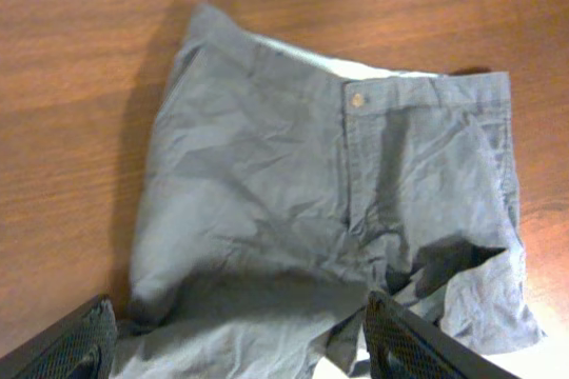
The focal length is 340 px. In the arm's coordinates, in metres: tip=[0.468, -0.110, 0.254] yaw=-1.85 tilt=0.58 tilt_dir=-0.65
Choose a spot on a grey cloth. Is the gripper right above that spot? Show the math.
Grey cloth: pixel (331, 187)
Where the gripper would land: (183, 244)
Gap right in the picture ≈ 0.168 m
Gap up in the picture ≈ 0.062 m
Picture right, in the arm's axes = (cos(yaw), sin(yaw)) = (cos(-1.85), sin(-1.85)) = (-0.276, -0.961)
Picture up, in the arm's axes = (-sin(yaw), cos(yaw)) = (0.961, -0.276)
Move = gap right · picture right + gap up · picture up = 0.168 · (-0.276, -0.961) + 0.062 · (0.961, -0.276) = (0.013, -0.179) m
New position = tip + move = (0.468, -0.110) + (0.013, -0.179) = (0.481, -0.289) m
Distance to move = √(0.013² + (-0.179)²) = 0.179 m
Lined up (within 0.02 m)? 0.179 ≥ 0.02, so no
